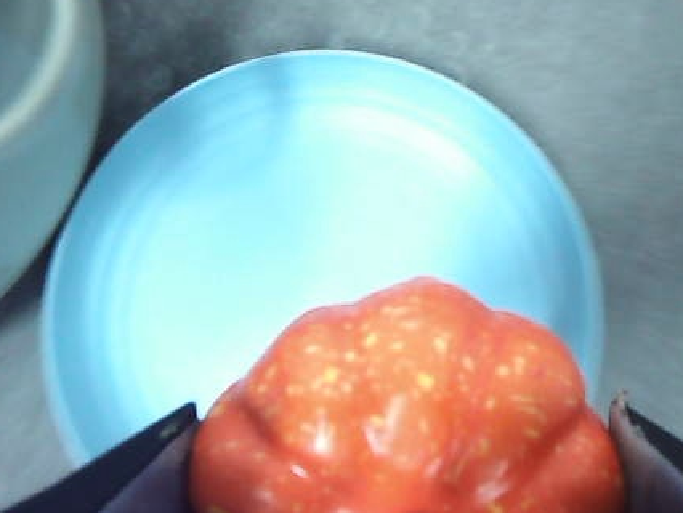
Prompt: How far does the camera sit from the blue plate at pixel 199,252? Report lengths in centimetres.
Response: Around 29.5 centimetres

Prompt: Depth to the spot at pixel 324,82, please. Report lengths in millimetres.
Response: Around 289 millimetres

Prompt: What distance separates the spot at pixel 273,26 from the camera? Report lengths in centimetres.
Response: Around 31.5 centimetres

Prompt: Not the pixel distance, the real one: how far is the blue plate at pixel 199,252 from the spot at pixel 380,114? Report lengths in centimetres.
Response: Around 9.1 centimetres

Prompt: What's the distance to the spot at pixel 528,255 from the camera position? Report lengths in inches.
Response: Around 11.1 inches

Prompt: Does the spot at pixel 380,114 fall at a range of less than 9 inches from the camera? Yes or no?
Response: No

